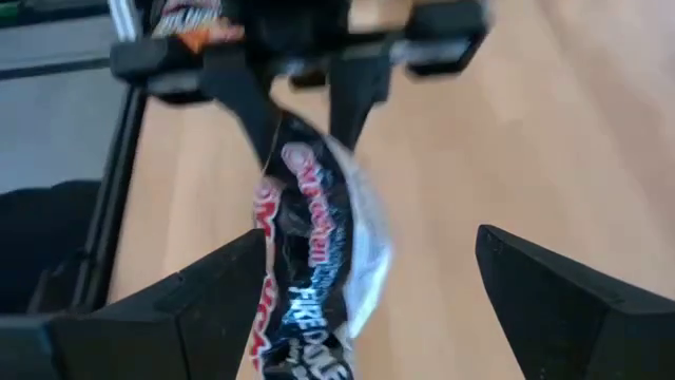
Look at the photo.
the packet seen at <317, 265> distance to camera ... 0.127 metres.
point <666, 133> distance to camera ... 0.320 metres.
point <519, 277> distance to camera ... 0.083 metres.
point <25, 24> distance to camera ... 0.452 metres.
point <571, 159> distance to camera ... 0.316 metres.
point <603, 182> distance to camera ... 0.303 metres.
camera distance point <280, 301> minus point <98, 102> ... -1.173 metres.
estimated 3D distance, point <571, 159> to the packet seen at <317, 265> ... 0.299 metres.
